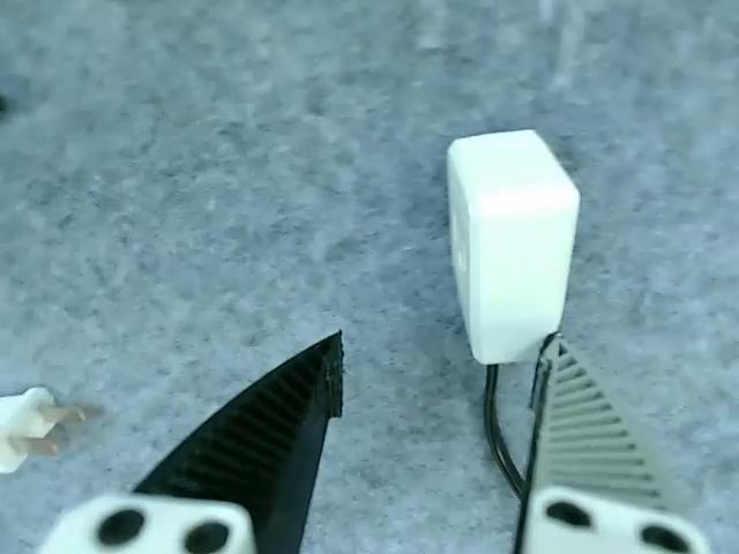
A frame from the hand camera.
Between the point at 269,442 and the loose two-prong plug at 29,426, the nearer to the camera turns out to be the point at 269,442.
The camera sees the white outlet block at 510,242 at a depth of 10.7 cm.
In camera coordinates, the point at 312,375 has a depth of 11.1 cm.
The depth of the point at 475,508 is 19.4 cm.
The estimated depth of the point at 599,180 from the camera is 12.8 cm.
Measured from the camera, the closer of the point at 285,468 and the point at 214,296 is the point at 285,468.
From the viewpoint of this photo, the point at 101,313 is 14.7 cm away.
